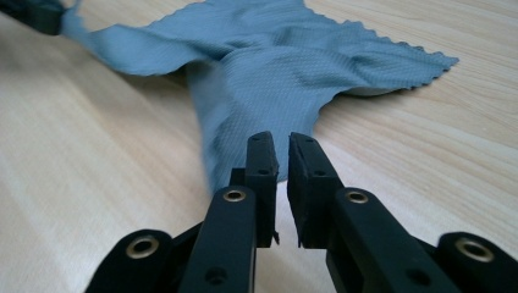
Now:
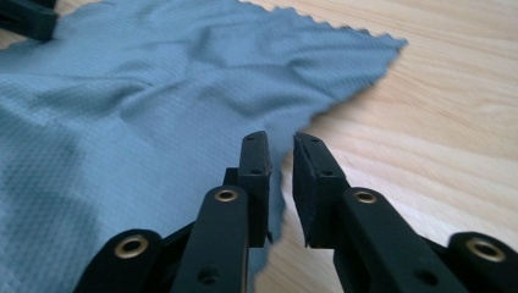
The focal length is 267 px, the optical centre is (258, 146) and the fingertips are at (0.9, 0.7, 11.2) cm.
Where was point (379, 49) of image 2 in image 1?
[429, 63]
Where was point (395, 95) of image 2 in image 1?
[442, 96]
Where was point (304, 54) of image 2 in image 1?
[366, 53]
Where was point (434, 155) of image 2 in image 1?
[473, 144]
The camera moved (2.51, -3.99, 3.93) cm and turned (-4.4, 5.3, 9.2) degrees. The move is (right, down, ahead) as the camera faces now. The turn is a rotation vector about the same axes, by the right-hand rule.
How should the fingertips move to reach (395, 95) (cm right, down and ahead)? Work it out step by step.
Match in image 1: (442, 96)
Lens distortion: small
Corrected for the turn = (442, 96) rotated by (4.4, -5.3, -9.2) degrees = (400, 52)
Parallax in y = 52 - 95 = -43 px
Pixels from centre = 52 - 146 = -94 px
Depth = (focal length · move down - pixels from centre · move ahead) / parallax = (267 · (-3.99) - (-94) · 3.93) / (-43) = (-1065.33 - (-369.42)) / (-43) = -695.91 / (-43) = 16.2 cm
Right of the camera = (x - centre x) · depth / focal length = (395 - 258) · 16.2 / 267 = 8.3 cm
Down from the camera = (y - centre y) · depth / focal length = (95 - 146) · 16.2 / 267 = -3.1 cm
From the fingertips = (right, down, depth) - fingertips = (8.3, -3.1, 16.2) - (0.9, 0.7, 11.2) = (7.4, -3.8, 5.0) cm
Is that point where the fingertips would close? no
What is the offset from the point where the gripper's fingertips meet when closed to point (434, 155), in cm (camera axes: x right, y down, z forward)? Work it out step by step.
Match in image 1: (473, 144)
Lens distortion: small
Corrected for the turn = (473, 144) rotated by (4.4, -5.3, -9.2) degrees = (432, 94)
Parallax in y = 94 - 155 = -61 px
Pixels from centre = 94 - 146 = -52 px
Depth = (focal length · move down - pixels from centre · move ahead) / parallax = (267 · (-3.99) - (-52) · 3.93) / (-61) = (-1065.33 - (-204.36)) / (-61) = -860.97 / (-61) = 14.1 cm
Right of the camera = (x - centre x) · depth / focal length = (434 - 258) · 14.1 / 267 = 9.3 cm
Down from the camera = (y - centre y) · depth / focal length = (155 - 146) · 14.1 / 267 = 0.5 cm
From the fingertips = (right, down, depth) - fingertips = (9.3, 0.5, 14.1) - (0.9, 0.7, 11.2) = (8.4, -0.2, 2.9) cm
Is that point where the fingertips would close? no
